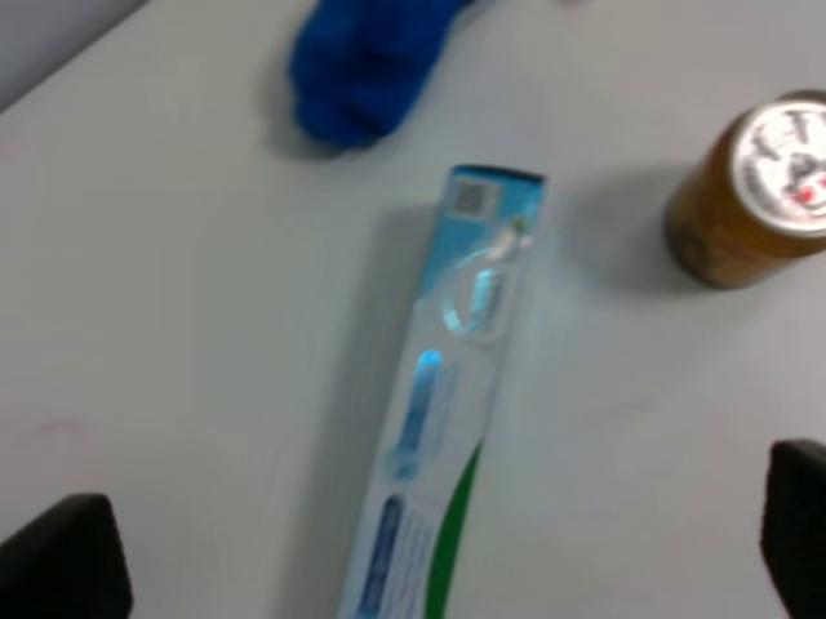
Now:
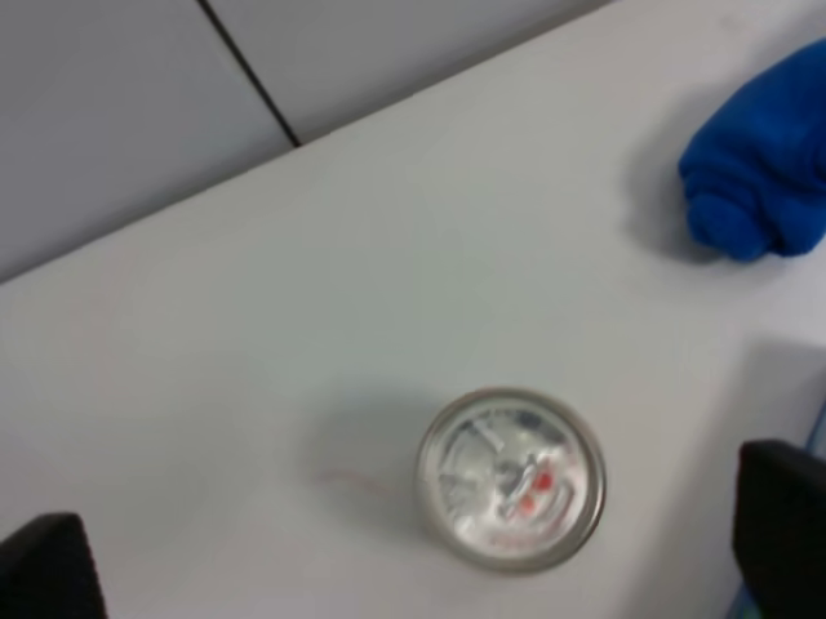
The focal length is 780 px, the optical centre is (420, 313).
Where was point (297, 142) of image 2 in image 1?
out of view
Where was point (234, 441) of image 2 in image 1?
out of view
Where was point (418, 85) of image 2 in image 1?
[46, 61]
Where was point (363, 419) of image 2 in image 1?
[74, 363]
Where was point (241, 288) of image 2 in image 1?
out of view
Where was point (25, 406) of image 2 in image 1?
out of view
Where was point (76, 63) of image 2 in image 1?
out of view
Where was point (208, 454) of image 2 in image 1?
out of view
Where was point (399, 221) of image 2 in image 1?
[60, 184]
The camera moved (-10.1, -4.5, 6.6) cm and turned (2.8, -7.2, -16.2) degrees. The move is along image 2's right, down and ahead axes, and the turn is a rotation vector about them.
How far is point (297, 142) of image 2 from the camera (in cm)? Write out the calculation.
In image 1: out of view, so can't triangulate
Depth ≈ 38.0 cm
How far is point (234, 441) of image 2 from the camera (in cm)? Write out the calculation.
In image 1: out of view, so can't triangulate
Depth ≈ 35.4 cm
